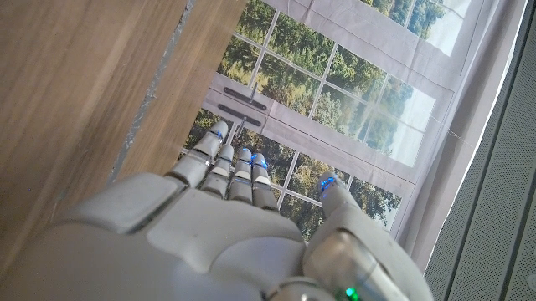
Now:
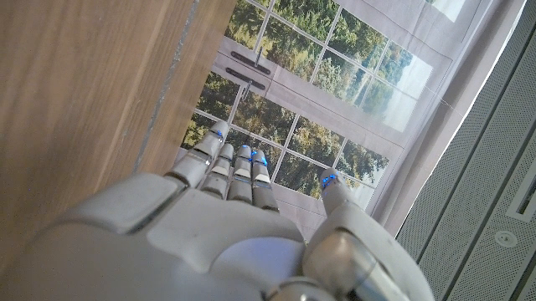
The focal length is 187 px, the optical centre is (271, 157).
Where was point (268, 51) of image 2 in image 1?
[263, 87]
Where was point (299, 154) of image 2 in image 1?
[301, 195]
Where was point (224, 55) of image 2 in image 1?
[216, 91]
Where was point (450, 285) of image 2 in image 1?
out of view
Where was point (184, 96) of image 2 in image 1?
[168, 134]
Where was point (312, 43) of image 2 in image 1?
[310, 78]
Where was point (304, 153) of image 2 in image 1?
[306, 194]
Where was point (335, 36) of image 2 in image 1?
[332, 71]
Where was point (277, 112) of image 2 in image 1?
[275, 149]
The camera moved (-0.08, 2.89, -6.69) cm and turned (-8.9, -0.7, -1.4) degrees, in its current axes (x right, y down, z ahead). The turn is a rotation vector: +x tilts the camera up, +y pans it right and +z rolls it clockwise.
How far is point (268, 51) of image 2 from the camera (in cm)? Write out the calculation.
Match in image 1: (263, 87)
Lens distortion: small, but non-square pixels can throw off triangulation
Estimated depth: about 57.0 cm
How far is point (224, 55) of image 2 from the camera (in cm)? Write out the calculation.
Match in image 1: (216, 91)
Lens distortion: small, but non-square pixels can throw off triangulation
Estimated depth: about 54.9 cm
